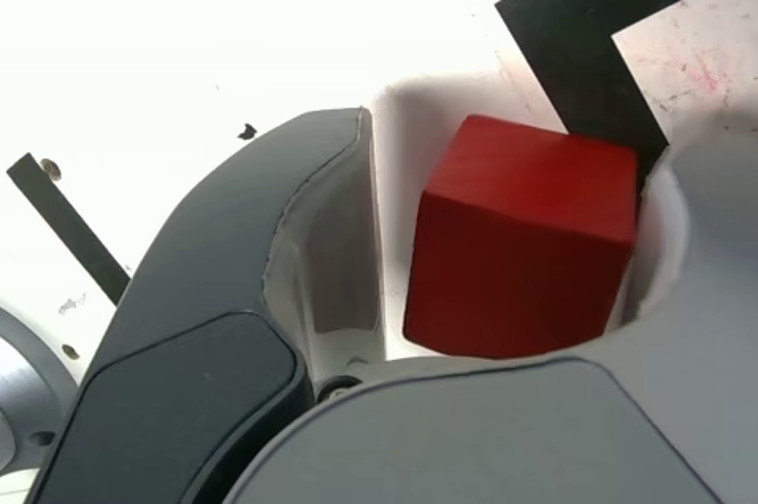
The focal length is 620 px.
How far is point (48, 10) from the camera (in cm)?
18.9
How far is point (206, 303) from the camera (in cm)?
7.8
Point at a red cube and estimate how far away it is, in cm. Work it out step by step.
Position in the image: (522, 240)
Edge pixels: (416, 225), (626, 268)
Apparent size = sqrt((626 - 416)**2 + (268 - 225)**2) = 214 px
True size ~ 3.9 cm
Depth = focal length * true size / apparent size = 620 * 3.9 / 214 = 11.3 cm
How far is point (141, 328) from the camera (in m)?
0.076
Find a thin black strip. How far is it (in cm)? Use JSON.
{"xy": [68, 221], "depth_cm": 23.3}
